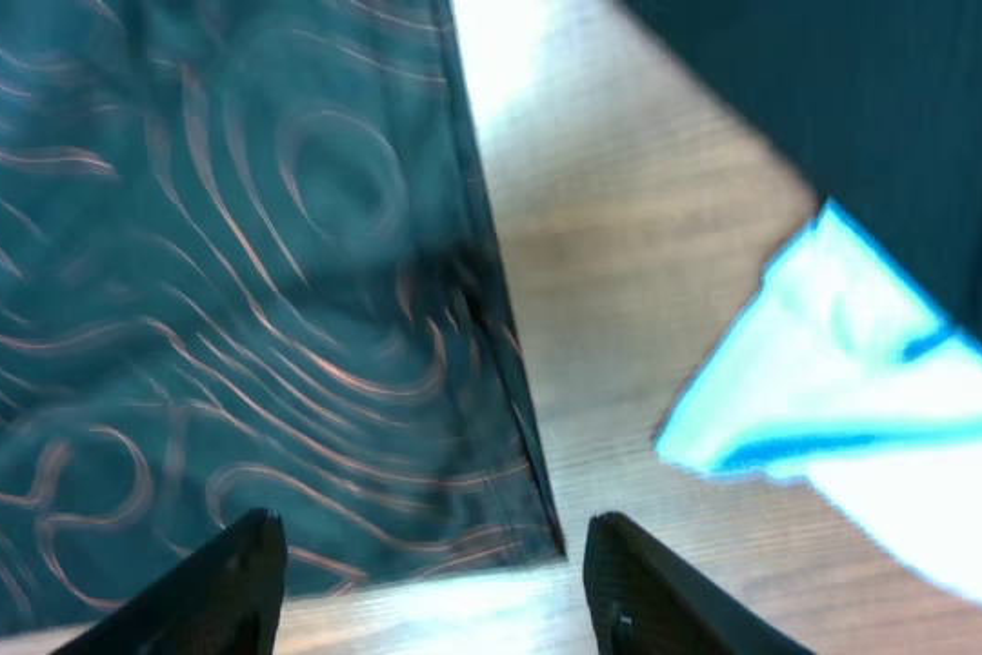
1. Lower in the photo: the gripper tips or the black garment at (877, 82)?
the gripper tips
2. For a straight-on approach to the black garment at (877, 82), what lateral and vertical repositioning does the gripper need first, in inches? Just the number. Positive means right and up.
[5.0, 2.5]
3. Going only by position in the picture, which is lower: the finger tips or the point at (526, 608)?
the point at (526, 608)
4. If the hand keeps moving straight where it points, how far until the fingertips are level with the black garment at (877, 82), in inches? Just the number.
4.4
